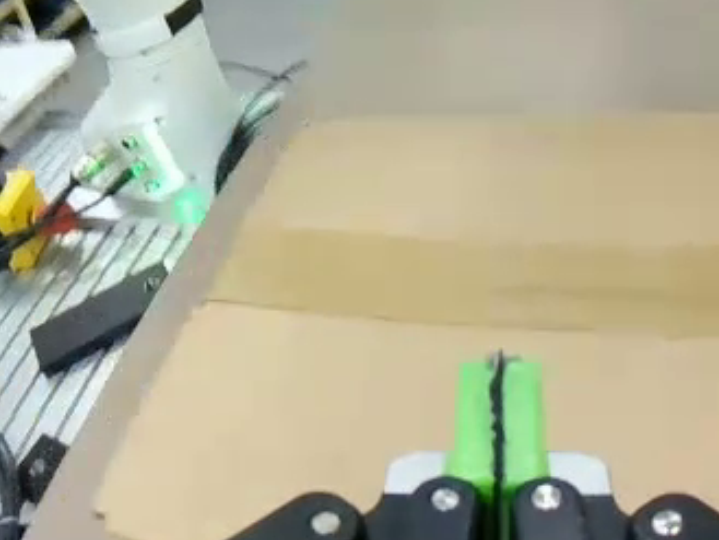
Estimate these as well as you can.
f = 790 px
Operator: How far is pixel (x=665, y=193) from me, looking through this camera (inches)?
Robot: 12.6 in
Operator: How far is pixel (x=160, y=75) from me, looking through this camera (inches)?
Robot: 29.5 in
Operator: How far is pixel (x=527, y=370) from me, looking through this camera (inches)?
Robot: 6.1 in
